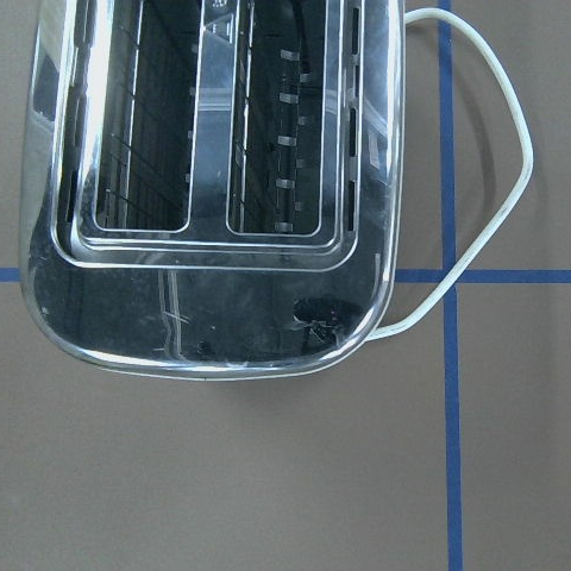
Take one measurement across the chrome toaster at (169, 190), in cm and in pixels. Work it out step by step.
Actual size ≈ 15.3 cm
Endpoints: (20, 190), (400, 190)
Apparent size = 400 - 20 = 380 px
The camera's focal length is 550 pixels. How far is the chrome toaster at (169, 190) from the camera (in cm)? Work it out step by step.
Depth = focal length * actual size / apparent size = 550 * 15.3 / 380 = 22.1 cm
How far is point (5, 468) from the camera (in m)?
0.382
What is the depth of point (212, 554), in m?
0.380
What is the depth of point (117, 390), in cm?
39.0
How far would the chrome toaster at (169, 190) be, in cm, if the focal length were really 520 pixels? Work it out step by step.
Depth = focal length * actual size / apparent size = 520 * 15.3 / 380 = 20.9 cm
